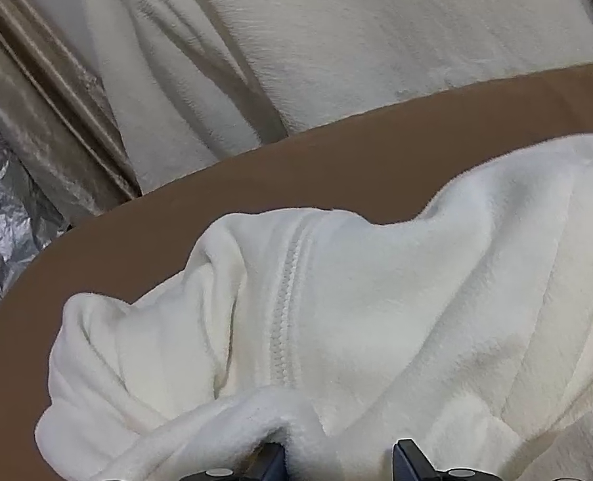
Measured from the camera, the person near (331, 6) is 597 millimetres away.
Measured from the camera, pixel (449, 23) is 576 millimetres away.
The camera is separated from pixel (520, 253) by 167 millimetres.
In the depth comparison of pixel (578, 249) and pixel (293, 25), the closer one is pixel (578, 249).
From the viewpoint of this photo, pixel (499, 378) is 154 millimetres away.
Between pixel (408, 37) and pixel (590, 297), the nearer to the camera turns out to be pixel (590, 297).
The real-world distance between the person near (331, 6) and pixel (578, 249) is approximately 542 millimetres.
